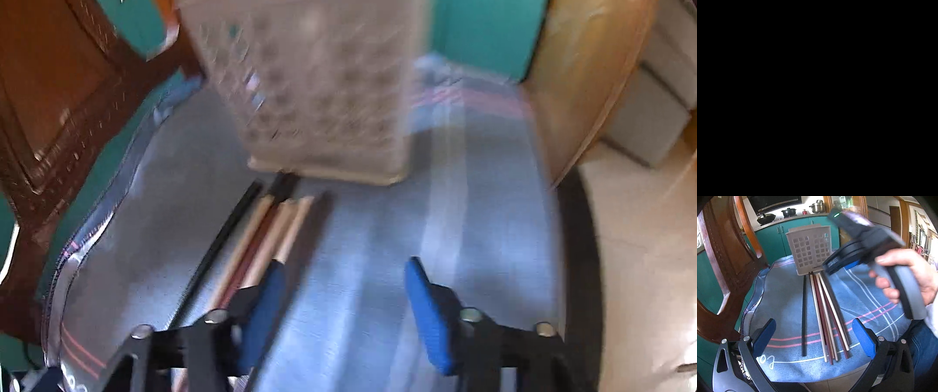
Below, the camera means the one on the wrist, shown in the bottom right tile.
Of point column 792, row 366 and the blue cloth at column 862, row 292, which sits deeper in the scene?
the blue cloth at column 862, row 292
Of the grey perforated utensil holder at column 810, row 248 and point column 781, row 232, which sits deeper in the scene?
point column 781, row 232
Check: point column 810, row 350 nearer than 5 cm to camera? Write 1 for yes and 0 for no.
0
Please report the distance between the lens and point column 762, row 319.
17.2 cm
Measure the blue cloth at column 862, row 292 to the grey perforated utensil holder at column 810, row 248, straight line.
20.5 cm
